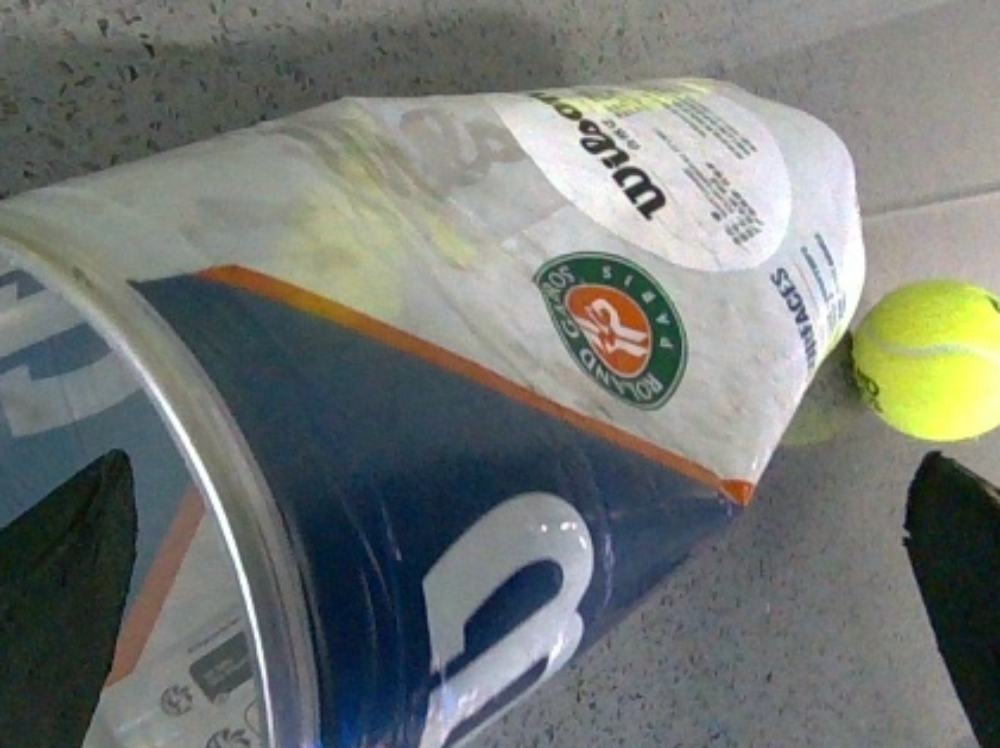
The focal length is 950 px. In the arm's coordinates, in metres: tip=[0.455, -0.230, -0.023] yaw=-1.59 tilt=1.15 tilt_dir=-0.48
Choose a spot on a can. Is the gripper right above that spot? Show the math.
Can: pixel (440, 366)
Spot straight below the gripper: (483, 500)
Error right in the picture: about -0.002 m
Error up in the picture: about 0.016 m
Picture right, in the arm's axes = (cos(yaw), sin(yaw)) = (cos(-1.59), sin(-1.59)) = (-0.019, -1.000)
Picture up, in the arm's axes = (-sin(yaw), cos(yaw)) = (1.000, -0.019)
Move = error right * picture right + error up * picture up = -0.002 * (-0.019, -1.000) + 0.016 * (1.000, -0.019) = (0.016, 0.002) m
Goal = tip + move = (0.455, -0.230) + (0.016, 0.002) = (0.471, -0.228) m
Length of the move = sqrt(0.016^2 + 0.002^2) = 0.016 m
Lined up (within 0.02 m)? 0.016 < 0.02, so yes
